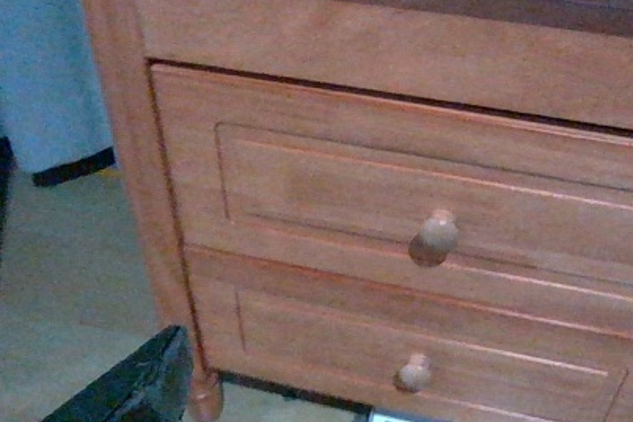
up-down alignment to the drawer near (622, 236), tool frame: Down by 121 millimetres
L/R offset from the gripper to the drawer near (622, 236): Right by 132 millimetres
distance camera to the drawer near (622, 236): 367 millimetres
